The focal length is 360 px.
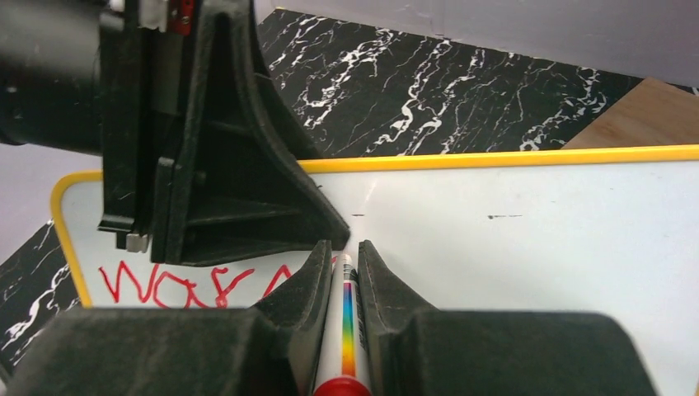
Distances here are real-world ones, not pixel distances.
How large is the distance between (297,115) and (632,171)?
0.463 meters

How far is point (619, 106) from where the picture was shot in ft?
1.433

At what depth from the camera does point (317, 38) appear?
654 mm

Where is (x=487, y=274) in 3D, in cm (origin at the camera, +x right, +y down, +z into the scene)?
(6.7, 3.5, 17.3)

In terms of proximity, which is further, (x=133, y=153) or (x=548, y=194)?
(x=548, y=194)

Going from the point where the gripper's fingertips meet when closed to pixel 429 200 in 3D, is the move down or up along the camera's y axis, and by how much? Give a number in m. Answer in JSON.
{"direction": "up", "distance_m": 0.020}

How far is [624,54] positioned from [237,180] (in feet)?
1.820

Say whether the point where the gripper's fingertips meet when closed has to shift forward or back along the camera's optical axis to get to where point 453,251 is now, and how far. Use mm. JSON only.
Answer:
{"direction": "forward", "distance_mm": 22}

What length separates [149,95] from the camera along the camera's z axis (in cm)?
10.7

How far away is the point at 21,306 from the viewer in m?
0.451

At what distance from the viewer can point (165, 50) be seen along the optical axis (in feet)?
0.338

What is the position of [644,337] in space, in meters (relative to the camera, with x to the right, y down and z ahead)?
(0.141, 0.065, 0.169)

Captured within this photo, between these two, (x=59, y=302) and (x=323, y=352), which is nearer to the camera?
(x=323, y=352)

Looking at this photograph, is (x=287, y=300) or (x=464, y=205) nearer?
(x=287, y=300)

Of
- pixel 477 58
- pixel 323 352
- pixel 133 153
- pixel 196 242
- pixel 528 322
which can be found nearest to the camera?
pixel 528 322

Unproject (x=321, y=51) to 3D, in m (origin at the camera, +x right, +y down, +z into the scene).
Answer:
(-0.050, -0.266, 0.629)

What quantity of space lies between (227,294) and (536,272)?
153mm

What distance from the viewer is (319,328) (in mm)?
82

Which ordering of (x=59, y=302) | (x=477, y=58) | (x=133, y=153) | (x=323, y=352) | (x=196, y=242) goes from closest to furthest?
(x=323, y=352) < (x=133, y=153) < (x=196, y=242) < (x=59, y=302) < (x=477, y=58)

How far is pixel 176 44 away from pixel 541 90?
511 mm

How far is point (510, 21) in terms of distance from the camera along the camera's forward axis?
51.5 cm

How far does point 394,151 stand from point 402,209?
317mm

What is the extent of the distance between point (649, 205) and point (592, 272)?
1.49 inches

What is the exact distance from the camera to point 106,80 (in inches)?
3.84

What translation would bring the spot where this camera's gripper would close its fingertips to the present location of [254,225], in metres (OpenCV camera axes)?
(-0.039, -0.009, 0.005)

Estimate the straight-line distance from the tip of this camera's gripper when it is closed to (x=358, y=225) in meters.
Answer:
0.027

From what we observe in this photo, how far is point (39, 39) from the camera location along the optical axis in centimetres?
10.1
